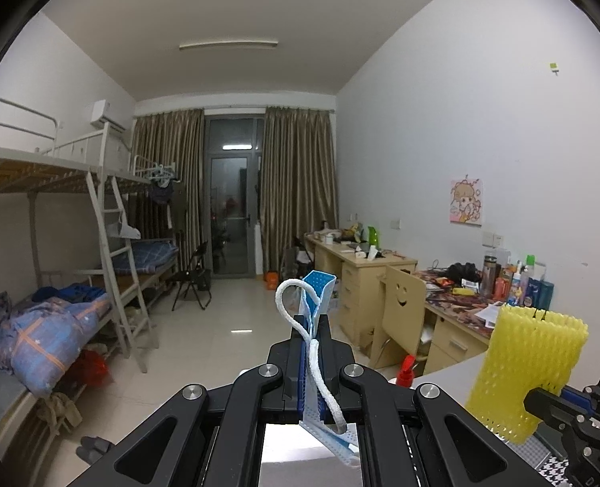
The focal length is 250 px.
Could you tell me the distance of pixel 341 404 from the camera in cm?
6.4

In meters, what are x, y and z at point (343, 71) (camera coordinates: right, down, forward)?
(0.576, -2.444, 2.817)

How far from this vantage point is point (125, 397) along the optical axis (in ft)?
3.521

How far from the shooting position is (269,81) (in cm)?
313.8

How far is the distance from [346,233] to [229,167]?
210.9cm

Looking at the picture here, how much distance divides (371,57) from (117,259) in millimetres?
4031

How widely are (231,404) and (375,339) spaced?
1.671 metres

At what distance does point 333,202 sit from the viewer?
3.811 m

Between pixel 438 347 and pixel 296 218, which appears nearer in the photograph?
pixel 438 347

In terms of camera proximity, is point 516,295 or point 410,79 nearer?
point 516,295

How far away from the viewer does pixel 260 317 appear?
2508mm

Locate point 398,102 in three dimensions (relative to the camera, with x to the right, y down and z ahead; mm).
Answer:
(945, -1410, 1996)

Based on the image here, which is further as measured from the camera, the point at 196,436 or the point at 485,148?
the point at 485,148

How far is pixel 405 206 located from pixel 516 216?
116.1 centimetres

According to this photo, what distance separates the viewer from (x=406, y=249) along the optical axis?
208.4 cm

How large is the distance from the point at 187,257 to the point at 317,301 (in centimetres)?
376.1

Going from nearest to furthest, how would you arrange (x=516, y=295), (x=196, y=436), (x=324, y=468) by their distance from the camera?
1. (x=196, y=436)
2. (x=324, y=468)
3. (x=516, y=295)

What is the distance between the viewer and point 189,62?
232.7 centimetres

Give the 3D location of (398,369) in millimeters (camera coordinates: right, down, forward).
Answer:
(719, 913, 1525)

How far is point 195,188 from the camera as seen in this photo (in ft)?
11.103

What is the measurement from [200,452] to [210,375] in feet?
5.939

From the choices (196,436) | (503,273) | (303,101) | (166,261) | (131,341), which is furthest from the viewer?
(303,101)

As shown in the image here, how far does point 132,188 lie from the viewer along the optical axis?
2512 millimetres
